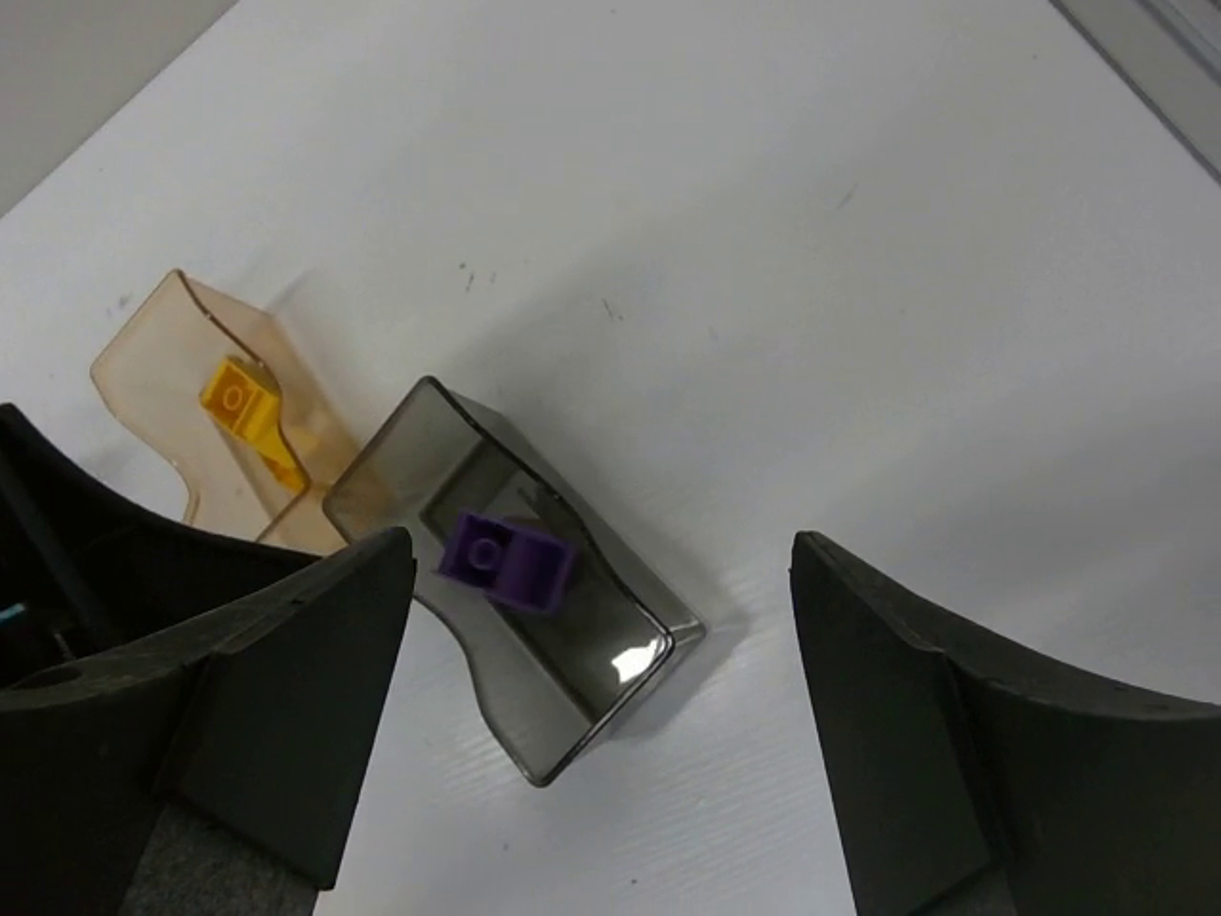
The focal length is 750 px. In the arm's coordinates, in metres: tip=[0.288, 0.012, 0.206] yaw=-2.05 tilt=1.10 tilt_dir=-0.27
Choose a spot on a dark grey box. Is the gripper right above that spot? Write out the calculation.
Dark grey box: at (594, 668)
Spot straight below the gripper: (788, 574)
Offset right in the image: about -0.090 m
Offset up in the image: about -0.042 m
Image right, in the arm's axes = (cos(yaw), sin(yaw)) = (cos(-2.05), sin(-2.05)) = (-0.461, -0.887)
Image up, in the arm's axes = (-sin(yaw), cos(yaw)) = (0.887, -0.461)
Move = offset right * image right + offset up * image up = -0.090 * (-0.461, -0.887) + (-0.042) * (0.887, -0.461) = (0.004, 0.099) m
Target = tip + move = (0.288, 0.012) + (0.004, 0.099) = (0.292, 0.111) m
Distance to move = sqrt(0.004^2 + 0.099^2) = 0.099 m
Lined up (within 0.02 m)? 0.099 >= 0.02, so no
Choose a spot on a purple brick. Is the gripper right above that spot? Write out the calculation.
Purple brick: at (506, 558)
Spot straight below the gripper: (788, 574)
Offset right in the image: about -0.114 m
Offset up in the image: about 0.007 m
Image right, in the arm's axes = (cos(yaw), sin(yaw)) = (cos(-2.05), sin(-2.05)) = (-0.461, -0.887)
Image up, in the arm's axes = (-sin(yaw), cos(yaw)) = (0.887, -0.461)
Move = offset right * image right + offset up * image up = -0.114 * (-0.461, -0.887) + 0.007 * (0.887, -0.461) = (0.059, 0.098) m
Target = tip + move = (0.288, 0.012) + (0.059, 0.098) = (0.347, 0.110) m
Distance to move = sqrt(0.059^2 + 0.098^2) = 0.114 m
Lined up (within 0.02 m)? 0.114 >= 0.02, so no
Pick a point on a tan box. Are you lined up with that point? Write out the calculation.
Tan box: at (163, 365)
Spot straight below the gripper: (788, 574)
Offset right in the image: about -0.344 m
Offset up in the image: about 0.121 m
Image right, in the arm's axes = (cos(yaw), sin(yaw)) = (cos(-2.05), sin(-2.05)) = (-0.461, -0.887)
Image up, in the arm's axes = (-sin(yaw), cos(yaw)) = (0.887, -0.461)
Move = offset right * image right + offset up * image up = -0.344 * (-0.461, -0.887) + 0.121 * (0.887, -0.461) = (0.266, 0.249) m
Target = tip + move = (0.288, 0.012) + (0.266, 0.249) = (0.554, 0.261) m
Distance to move = sqrt(0.266^2 + 0.249^2) = 0.364 m
Lined up (within 0.02 m)? 0.364 >= 0.02, so no
